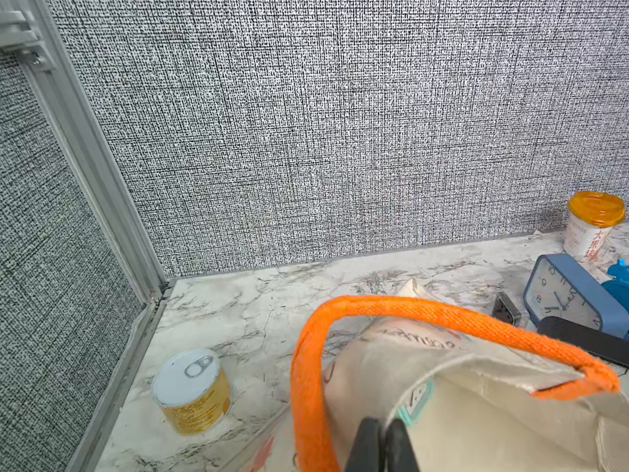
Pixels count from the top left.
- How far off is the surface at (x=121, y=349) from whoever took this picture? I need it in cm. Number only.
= 60.8
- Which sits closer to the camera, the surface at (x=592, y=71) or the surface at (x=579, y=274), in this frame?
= surface at (x=579, y=274)
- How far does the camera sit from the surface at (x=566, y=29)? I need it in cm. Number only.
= 51.1
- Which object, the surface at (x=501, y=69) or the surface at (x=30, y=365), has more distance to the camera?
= surface at (x=501, y=69)
